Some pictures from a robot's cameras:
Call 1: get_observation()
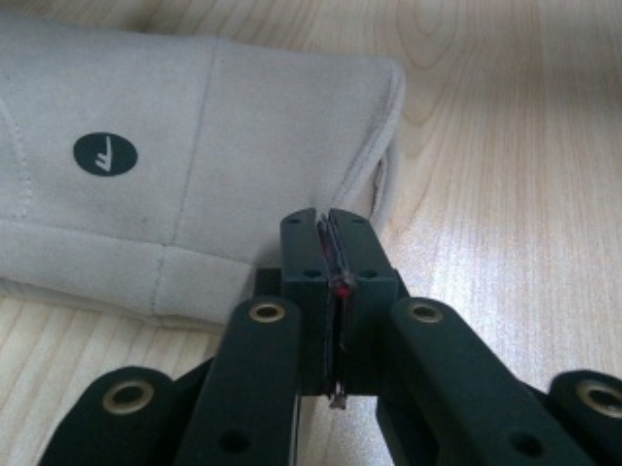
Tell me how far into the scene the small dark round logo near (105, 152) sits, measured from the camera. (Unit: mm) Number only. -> 112
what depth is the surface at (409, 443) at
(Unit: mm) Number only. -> 67
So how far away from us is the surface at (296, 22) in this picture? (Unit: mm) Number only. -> 178
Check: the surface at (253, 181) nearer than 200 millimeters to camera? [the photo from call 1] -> Yes
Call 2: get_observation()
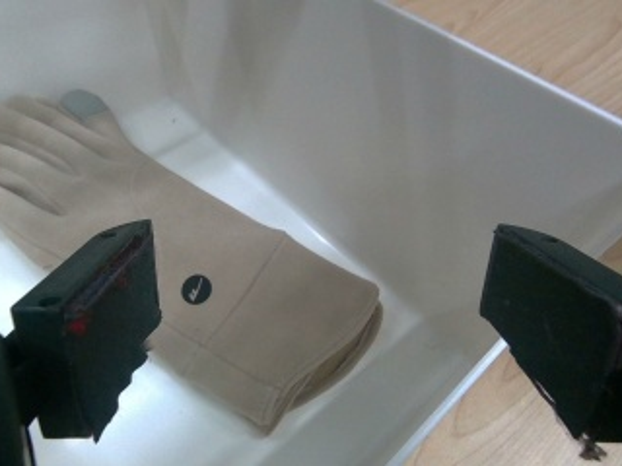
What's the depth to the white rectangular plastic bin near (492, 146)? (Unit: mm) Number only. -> 143
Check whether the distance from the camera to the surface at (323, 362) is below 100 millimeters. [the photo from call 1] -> Yes
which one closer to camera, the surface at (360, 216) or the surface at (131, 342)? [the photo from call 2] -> surface at (131, 342)
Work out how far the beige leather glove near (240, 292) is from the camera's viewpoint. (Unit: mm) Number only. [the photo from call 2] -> 199
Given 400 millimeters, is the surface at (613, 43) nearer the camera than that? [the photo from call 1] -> Yes
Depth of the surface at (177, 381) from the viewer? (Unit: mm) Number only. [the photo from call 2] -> 197
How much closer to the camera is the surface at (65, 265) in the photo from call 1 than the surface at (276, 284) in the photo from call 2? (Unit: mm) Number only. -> 93
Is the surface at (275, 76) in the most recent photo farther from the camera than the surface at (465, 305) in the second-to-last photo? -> Yes
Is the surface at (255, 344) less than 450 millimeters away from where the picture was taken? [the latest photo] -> Yes
